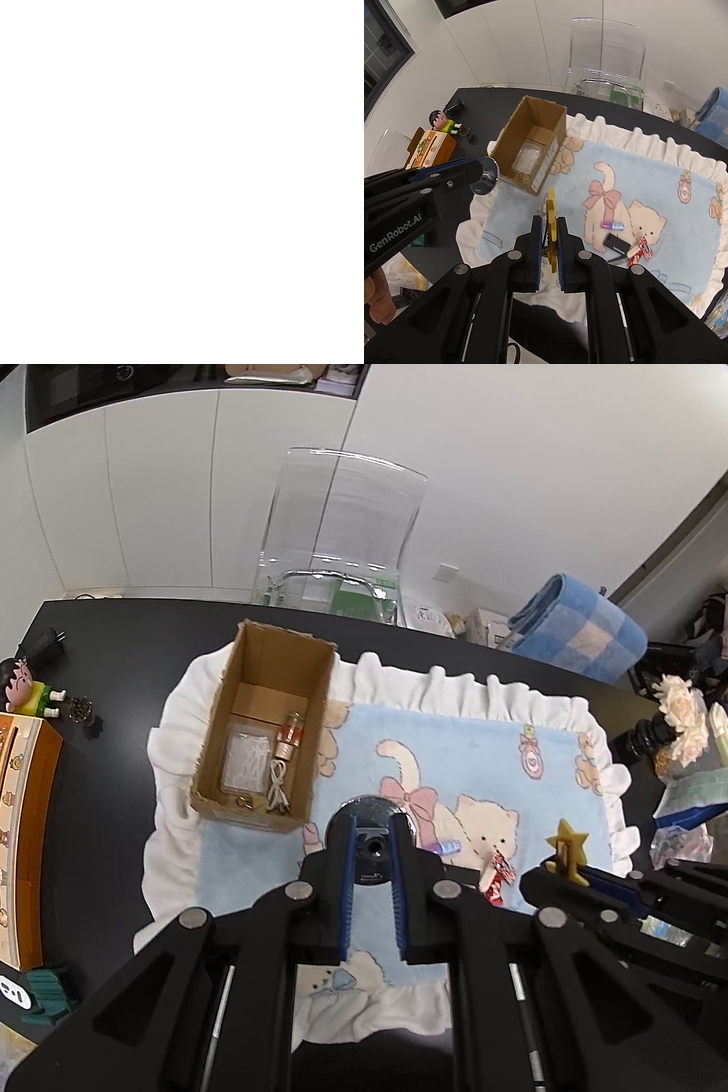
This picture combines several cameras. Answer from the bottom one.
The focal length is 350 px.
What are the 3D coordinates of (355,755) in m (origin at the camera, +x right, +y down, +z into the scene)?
(-0.011, 0.038, 0.466)

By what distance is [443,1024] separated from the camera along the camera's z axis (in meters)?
0.320

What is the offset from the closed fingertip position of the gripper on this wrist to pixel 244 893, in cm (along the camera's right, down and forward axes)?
(-14.3, 15.3, 21.8)

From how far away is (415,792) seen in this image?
1.542ft

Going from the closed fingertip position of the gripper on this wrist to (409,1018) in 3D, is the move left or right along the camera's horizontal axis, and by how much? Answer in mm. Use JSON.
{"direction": "right", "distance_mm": 54}

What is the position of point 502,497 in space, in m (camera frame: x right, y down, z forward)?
(0.500, -0.850, 0.980)

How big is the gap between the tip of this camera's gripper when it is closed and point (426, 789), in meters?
0.360

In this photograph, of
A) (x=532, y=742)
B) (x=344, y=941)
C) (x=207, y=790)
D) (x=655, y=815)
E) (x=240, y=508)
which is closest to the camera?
(x=344, y=941)

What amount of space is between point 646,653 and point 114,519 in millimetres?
3614

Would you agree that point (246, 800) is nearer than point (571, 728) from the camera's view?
Yes

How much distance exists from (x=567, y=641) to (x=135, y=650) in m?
1.027

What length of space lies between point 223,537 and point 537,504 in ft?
3.991

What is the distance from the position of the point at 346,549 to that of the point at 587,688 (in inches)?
39.68

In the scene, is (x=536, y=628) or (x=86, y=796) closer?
(x=86, y=796)

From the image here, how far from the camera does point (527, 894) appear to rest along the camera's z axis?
130 mm

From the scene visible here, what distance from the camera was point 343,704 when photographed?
487 mm

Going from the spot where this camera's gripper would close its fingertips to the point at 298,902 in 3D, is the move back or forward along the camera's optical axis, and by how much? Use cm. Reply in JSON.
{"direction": "back", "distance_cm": 5.6}

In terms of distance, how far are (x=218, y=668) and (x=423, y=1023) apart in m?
0.568

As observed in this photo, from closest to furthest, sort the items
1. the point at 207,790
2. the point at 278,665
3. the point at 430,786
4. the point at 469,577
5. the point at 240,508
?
the point at 207,790 → the point at 278,665 → the point at 430,786 → the point at 240,508 → the point at 469,577

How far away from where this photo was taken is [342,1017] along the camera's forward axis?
0.307 m

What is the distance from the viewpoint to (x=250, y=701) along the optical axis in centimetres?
44.0

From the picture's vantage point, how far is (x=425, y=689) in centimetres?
53.9

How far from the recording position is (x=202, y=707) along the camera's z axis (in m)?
0.431

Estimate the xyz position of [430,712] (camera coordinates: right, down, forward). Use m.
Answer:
(0.103, -0.024, 0.531)

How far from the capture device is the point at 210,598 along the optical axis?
1.409 metres

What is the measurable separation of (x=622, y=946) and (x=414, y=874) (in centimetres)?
8.2

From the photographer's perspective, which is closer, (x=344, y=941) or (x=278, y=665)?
(x=344, y=941)
